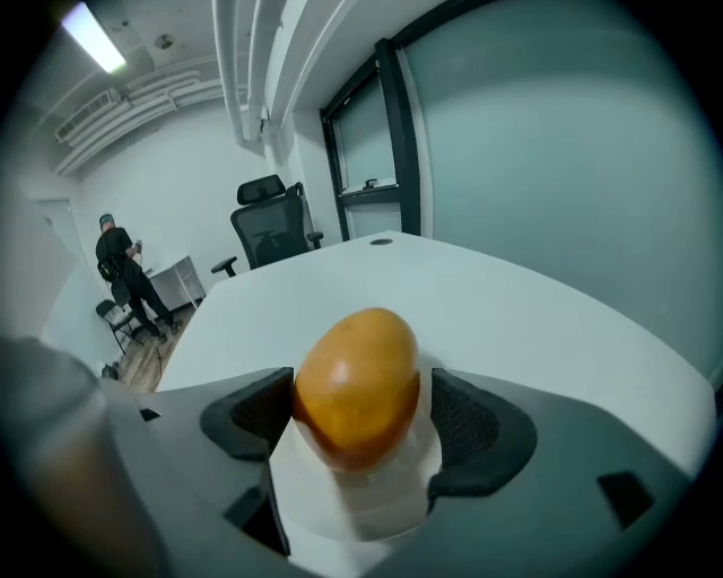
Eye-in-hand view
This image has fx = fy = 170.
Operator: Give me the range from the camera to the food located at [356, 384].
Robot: 63 millimetres.
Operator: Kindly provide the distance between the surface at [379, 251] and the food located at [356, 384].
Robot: 405 millimetres.
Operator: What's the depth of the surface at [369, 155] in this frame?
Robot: 1071 millimetres.
